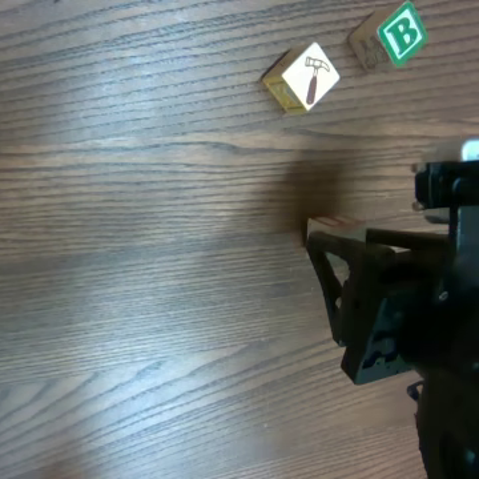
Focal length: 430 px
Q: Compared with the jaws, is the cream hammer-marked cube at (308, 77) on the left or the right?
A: right
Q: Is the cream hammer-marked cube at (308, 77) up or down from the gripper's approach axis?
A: up
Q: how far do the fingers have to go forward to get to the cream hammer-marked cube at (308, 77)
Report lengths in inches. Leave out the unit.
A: 8.4
